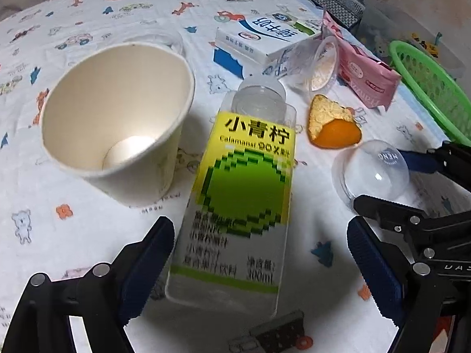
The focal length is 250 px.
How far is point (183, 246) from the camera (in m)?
0.101
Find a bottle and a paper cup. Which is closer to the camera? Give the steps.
Bottle: pixel (231, 241), depth ≈ 10.8 cm
Paper cup: pixel (114, 114), depth ≈ 13.1 cm
Compare the depths: 10.8 < 13.1
Closer: bottle
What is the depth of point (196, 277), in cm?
9.5
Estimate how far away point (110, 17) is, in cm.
26.9
